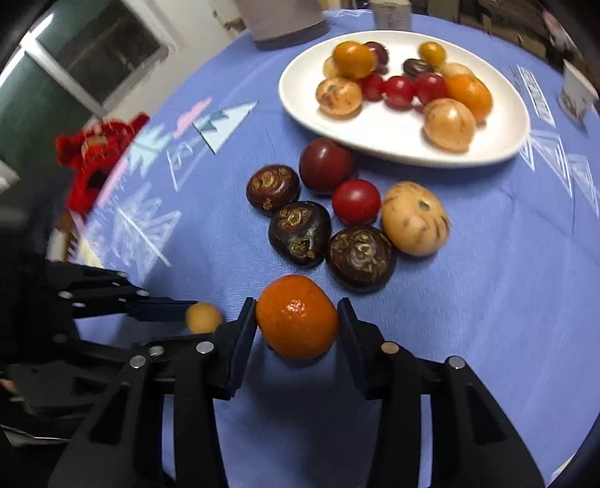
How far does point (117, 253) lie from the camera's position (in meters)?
0.241

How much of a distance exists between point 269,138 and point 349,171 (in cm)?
10.9

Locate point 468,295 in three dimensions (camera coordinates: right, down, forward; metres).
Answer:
(0.110, 0.031, 0.115)

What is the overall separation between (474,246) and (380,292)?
0.076 meters

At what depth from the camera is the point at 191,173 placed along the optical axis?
235 millimetres

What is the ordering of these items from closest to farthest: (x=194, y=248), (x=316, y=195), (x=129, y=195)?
(x=316, y=195)
(x=194, y=248)
(x=129, y=195)

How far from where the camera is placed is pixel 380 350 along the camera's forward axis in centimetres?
7.4

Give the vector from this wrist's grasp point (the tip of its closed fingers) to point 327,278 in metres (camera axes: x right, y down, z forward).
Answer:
(0.019, -0.016, 0.020)

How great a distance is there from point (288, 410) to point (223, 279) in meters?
0.109

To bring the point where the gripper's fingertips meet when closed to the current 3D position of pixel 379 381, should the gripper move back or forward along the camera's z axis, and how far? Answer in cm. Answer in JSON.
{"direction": "back", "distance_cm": 6.7}

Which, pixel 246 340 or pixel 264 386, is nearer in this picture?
pixel 246 340

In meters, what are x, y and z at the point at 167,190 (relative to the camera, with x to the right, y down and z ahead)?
(-0.154, -0.068, 0.241)

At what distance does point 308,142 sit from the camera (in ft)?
0.634

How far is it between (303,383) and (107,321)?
0.845 ft

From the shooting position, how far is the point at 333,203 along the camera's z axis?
0.464 ft

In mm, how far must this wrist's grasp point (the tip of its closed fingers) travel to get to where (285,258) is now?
36

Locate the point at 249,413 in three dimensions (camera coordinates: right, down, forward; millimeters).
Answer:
(-33, 118, 131)

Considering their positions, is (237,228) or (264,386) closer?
(264,386)

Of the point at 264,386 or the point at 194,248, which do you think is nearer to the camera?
the point at 264,386

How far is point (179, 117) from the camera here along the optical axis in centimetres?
30.9

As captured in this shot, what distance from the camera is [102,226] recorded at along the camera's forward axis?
281mm

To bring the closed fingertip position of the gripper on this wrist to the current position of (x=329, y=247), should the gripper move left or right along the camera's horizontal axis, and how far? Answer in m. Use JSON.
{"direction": "right", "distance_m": 0.019}

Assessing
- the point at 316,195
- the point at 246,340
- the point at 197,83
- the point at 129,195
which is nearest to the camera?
the point at 246,340

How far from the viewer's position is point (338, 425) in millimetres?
112

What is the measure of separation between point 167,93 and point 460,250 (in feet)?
4.595

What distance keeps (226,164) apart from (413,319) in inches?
8.50

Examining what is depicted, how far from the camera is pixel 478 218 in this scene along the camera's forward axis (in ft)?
0.413
